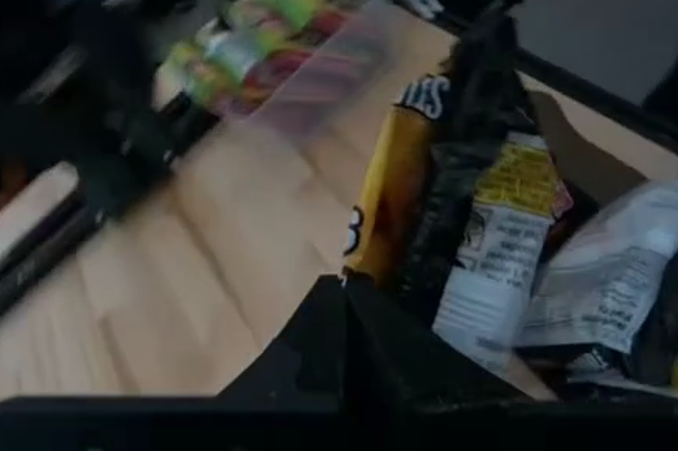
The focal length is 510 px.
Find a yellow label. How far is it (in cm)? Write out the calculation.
Location: (520, 181)
Endpoints: (488, 170), (557, 185)
Span in pixels = √((557 − 488)² + (185 − 170)²) = 71 px
Physical span ≈ 2.1 cm
Distance = focal length × physical span ÷ span in pixels = 510 × 2.1 ÷ 71 = 15.1 cm
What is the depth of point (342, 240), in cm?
45.3
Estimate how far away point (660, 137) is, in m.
0.371
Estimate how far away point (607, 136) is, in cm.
39.0
